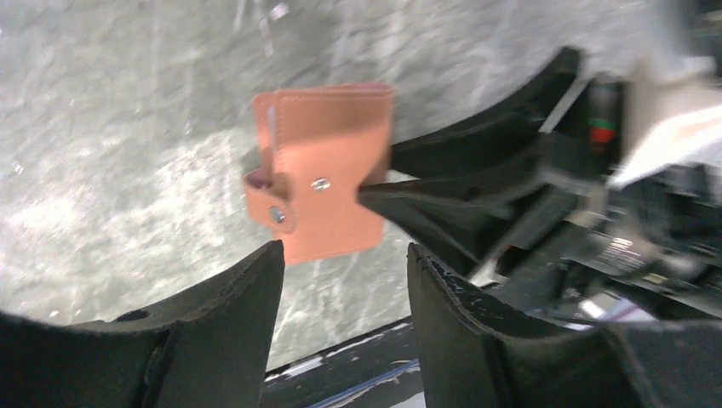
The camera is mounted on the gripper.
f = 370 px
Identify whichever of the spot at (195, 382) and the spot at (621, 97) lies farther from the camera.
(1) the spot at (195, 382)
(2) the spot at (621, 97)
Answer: (2) the spot at (621, 97)
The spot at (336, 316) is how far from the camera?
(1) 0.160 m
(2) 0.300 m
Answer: (2) 0.300 m
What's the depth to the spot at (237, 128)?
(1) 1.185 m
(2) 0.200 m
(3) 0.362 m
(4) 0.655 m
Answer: (2) 0.200 m
